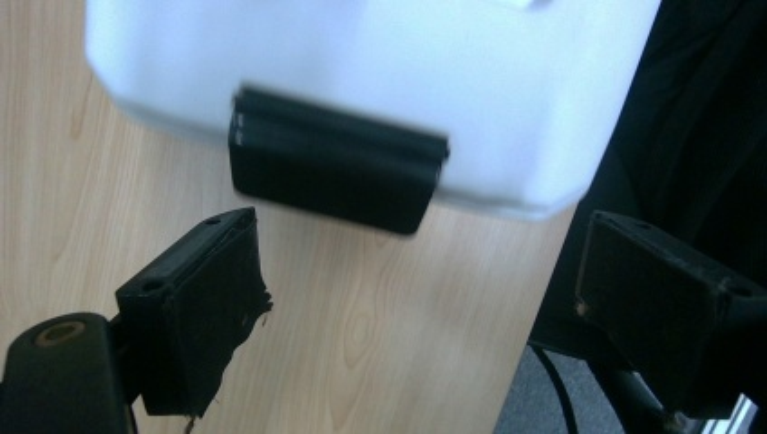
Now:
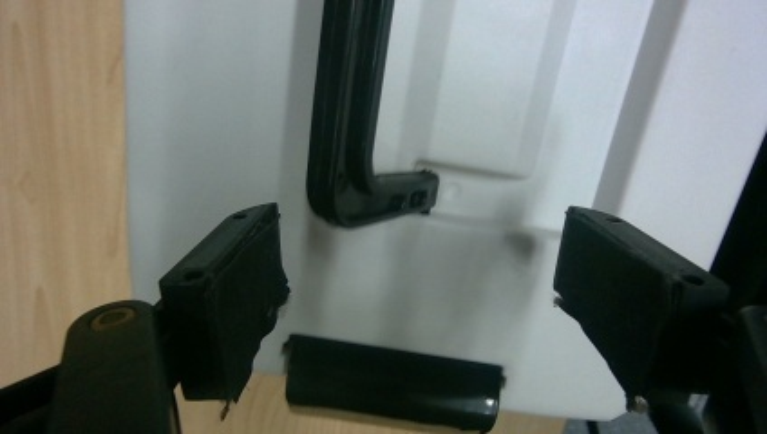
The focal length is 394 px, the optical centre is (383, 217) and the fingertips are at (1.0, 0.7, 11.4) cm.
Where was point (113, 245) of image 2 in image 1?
[77, 128]
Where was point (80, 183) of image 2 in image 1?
[51, 58]
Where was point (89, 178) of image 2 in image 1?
[61, 53]
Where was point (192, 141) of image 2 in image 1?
out of view
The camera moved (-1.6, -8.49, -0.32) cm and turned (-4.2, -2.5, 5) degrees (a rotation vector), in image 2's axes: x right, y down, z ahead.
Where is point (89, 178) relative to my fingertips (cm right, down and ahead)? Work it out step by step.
In image 1: (61, 53)
Lens distortion: small
Without the rotation = (61, 53) rotated by (4.2, 2.5, -5) degrees = (65, 53)
Shift in y = 53 − 178 = -125 px
Pixels from centre = 53 − 217 = -164 px
Depth = (focal length × move down − pixels from centre × move ahead) / shift = (394 × (-8.49) − (-164) × (-0.32)) / (-125) = (-3345.06 − 52.48) / (-125) = -3397.54 / (-125) = 27.2 cm
Right of the camera ≈ -20.6 cm
Down from the camera ≈ -2.7 cm
Offset = (right, down, depth) − fingertips = (-20.6, -2.7, 27.2) − (1.0, 0.7, 11.4) = (-21.6, -3.4, 15.8) cm
Would the fingertips close on that exact spot? no
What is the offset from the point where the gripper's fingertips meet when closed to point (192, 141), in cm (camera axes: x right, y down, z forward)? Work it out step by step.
In image 1: out of view, so can't triangulate
Depth by eye ≈ 10.4 cm
Right of the camera = (x − centre x) × depth / focal length = (192 − 383) × 10.4 / 394 = -5.0 cm
Down from the camera = (y − centre y) × depth / focal length = (141 − 217) × 10.4 / 394 = -2.0 cm
Offset = (right, down, depth) − fingertips = (-5.0, -2.0, 10.4) − (1.0, 0.7, 11.4) = (-6.0, -2.7, -1.0) cm
Would the fingertips close on that exact spot? no
